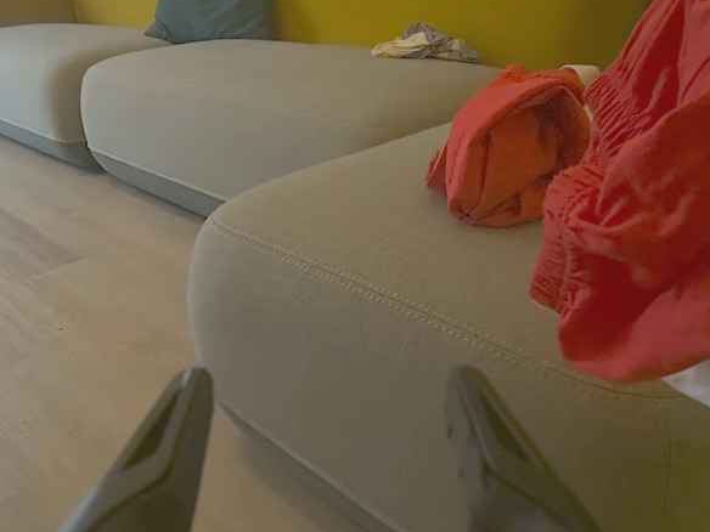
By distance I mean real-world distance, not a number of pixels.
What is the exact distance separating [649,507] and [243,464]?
1.723 ft

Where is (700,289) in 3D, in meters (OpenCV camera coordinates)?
(0.107, 0.007, 0.185)

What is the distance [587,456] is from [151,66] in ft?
4.548

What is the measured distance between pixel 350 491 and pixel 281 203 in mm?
300

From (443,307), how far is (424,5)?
3.894 ft

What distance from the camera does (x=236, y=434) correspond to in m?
0.817

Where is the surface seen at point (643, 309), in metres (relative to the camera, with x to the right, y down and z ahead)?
(0.101, 0.015, 0.208)

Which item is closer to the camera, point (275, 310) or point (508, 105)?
point (508, 105)

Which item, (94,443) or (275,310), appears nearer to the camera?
(275,310)

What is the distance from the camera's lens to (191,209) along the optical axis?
144.2cm

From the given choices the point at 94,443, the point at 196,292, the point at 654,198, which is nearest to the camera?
the point at 654,198

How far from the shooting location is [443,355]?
44.8cm

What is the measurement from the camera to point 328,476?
0.587 metres

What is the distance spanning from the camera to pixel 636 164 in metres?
0.185

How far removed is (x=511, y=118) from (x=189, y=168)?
1.005 m

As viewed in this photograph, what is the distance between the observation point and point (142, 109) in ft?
4.695

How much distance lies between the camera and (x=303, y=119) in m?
1.084

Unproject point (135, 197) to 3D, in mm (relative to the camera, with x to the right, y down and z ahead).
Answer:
(-607, -188, 1656)

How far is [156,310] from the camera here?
1.123 metres

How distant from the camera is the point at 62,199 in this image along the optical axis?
1.642 m

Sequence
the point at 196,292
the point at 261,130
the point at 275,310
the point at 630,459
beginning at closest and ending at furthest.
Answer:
1. the point at 630,459
2. the point at 275,310
3. the point at 196,292
4. the point at 261,130

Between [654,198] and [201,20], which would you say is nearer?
[654,198]

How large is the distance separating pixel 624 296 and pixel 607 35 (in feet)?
4.261
